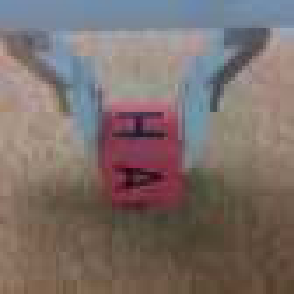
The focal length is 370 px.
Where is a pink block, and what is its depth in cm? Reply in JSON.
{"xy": [141, 152], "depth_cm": 16.1}
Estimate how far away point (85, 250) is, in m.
0.170
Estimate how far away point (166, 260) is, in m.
0.167
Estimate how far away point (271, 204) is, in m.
0.191
